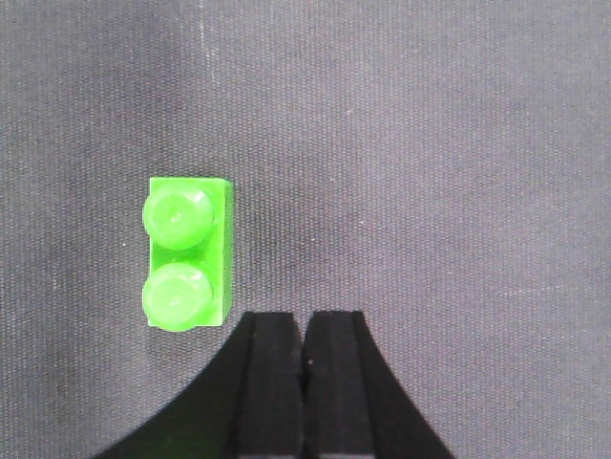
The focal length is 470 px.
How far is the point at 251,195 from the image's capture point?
229mm

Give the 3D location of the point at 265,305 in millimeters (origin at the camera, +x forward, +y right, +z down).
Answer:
(230, -14, 47)

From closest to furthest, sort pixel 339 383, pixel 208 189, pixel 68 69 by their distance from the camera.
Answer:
pixel 339 383, pixel 208 189, pixel 68 69

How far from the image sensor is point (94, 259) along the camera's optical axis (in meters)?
0.226

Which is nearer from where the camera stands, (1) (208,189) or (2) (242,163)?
(1) (208,189)

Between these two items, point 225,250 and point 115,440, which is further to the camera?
point 115,440

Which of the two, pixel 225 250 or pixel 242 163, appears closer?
pixel 225 250

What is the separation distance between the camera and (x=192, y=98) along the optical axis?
227 millimetres

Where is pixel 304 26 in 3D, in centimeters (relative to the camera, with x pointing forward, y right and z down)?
(22.9, 0.5, -8.8)

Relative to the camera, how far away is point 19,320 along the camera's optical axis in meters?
0.225

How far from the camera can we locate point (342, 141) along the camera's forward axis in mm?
230

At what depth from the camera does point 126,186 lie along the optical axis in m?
0.226

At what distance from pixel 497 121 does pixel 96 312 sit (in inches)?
8.45

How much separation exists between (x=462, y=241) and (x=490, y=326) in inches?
1.73

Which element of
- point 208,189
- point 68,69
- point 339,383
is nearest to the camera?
point 339,383

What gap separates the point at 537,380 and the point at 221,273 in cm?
16.5

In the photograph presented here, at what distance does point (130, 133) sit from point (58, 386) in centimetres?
12.5

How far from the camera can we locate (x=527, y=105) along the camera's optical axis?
233 millimetres

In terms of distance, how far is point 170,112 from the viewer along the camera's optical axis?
227mm

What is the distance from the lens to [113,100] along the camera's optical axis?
0.226 metres

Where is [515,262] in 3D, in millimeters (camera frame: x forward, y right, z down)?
(234, 109, 27)

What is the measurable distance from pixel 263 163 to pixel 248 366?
5.90 inches
